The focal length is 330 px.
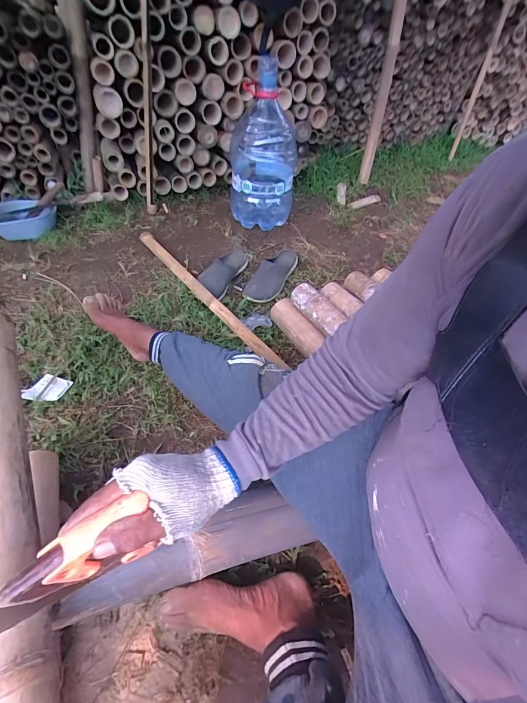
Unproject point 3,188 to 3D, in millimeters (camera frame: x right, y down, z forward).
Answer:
(-1031, -647, 1324)

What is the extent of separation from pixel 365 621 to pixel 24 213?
5.163ft

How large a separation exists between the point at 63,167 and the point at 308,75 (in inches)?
44.16

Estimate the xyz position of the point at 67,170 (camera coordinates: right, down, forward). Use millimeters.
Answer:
(-833, -767, 1415)

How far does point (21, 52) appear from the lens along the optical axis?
109.2cm

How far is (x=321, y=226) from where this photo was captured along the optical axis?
1478 mm

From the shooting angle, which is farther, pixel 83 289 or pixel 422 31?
pixel 422 31

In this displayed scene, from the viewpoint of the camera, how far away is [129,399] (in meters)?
0.79

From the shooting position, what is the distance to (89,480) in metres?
0.64

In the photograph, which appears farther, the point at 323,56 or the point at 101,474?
the point at 323,56

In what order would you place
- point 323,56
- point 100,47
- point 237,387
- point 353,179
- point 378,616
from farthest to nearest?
point 353,179 → point 323,56 → point 100,47 → point 237,387 → point 378,616

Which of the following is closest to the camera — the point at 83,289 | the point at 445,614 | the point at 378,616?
the point at 445,614

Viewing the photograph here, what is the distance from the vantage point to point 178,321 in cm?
104.3

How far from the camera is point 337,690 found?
0.38 metres

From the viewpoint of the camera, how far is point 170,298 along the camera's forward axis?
1100mm

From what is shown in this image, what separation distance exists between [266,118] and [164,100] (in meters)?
0.45

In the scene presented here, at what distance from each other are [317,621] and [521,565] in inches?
17.79

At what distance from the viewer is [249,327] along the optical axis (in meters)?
1.02

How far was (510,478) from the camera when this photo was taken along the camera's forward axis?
17.9 cm

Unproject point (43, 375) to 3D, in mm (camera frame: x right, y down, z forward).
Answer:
(-558, 60, 846)

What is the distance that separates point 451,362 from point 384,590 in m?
0.26

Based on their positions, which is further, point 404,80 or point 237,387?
point 404,80

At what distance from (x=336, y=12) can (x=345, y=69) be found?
25.3 cm
